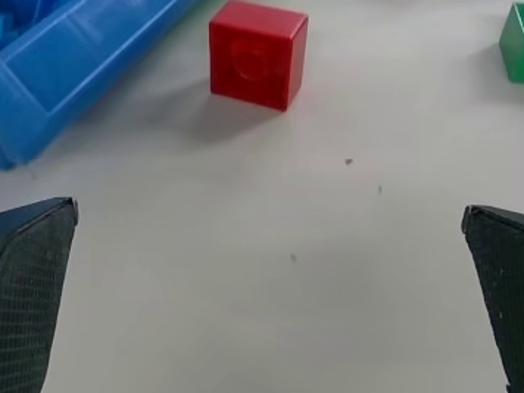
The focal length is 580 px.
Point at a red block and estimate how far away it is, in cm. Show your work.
Pixel: (255, 41)
Edges: (246, 100), (265, 6)
Size in pixels = √((265 - 246)² + (100 - 6)²) = 96 px
Physical size ≈ 3.5 cm
Distance = focal length × physical size / size in pixels = 580 × 3.5 / 96 = 21.1 cm
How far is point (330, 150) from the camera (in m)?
0.205
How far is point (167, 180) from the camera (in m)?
0.194
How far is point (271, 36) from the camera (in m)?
0.200
